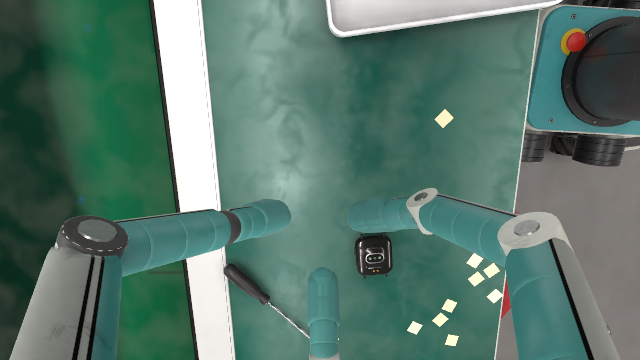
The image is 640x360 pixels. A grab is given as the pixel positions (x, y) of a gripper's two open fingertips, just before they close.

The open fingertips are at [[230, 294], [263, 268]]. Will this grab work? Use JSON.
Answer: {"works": true}

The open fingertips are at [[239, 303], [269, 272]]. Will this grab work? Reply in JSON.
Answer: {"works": true}

